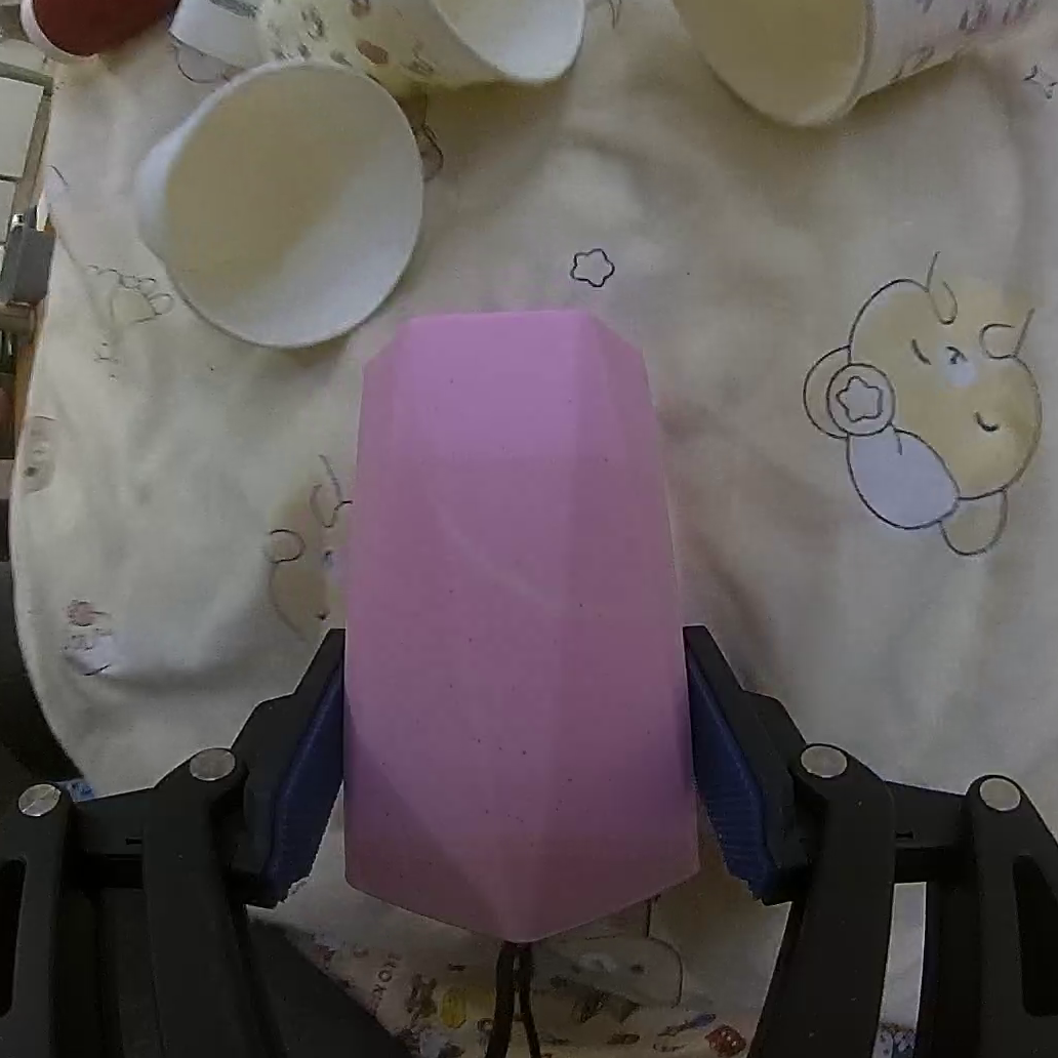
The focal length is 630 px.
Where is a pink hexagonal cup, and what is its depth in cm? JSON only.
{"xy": [518, 727], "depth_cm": 8.3}
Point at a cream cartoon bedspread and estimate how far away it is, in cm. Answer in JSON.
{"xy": [1007, 361], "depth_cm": 9.3}
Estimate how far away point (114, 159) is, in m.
0.213
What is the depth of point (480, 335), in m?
0.097
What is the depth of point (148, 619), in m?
0.167
